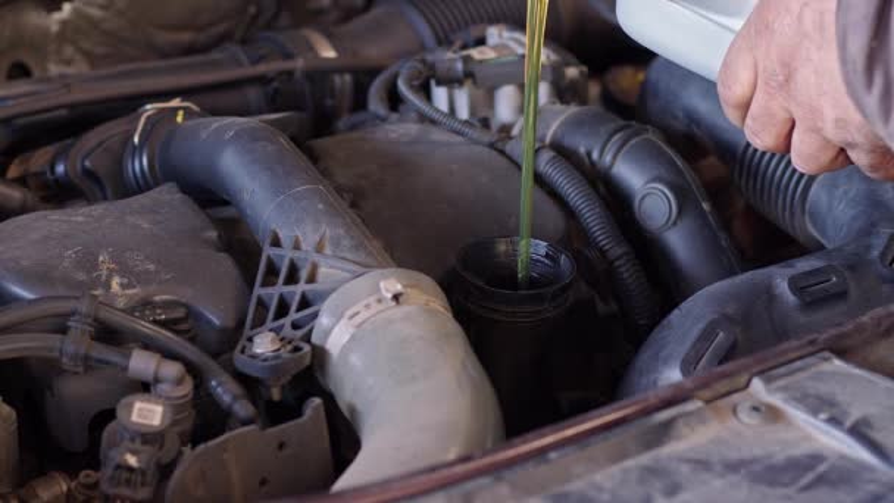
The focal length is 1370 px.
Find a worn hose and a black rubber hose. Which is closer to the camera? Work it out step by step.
Worn hose: pixel (402, 375), depth ≈ 70.9 cm
Black rubber hose: pixel (252, 181), depth ≈ 86.0 cm
Comparison: 70.9 < 86.0
Closer: worn hose
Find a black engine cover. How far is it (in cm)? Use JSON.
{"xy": [428, 193], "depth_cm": 93.8}
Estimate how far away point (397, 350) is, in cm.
72.1
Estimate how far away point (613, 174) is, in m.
0.977
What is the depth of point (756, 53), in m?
0.757
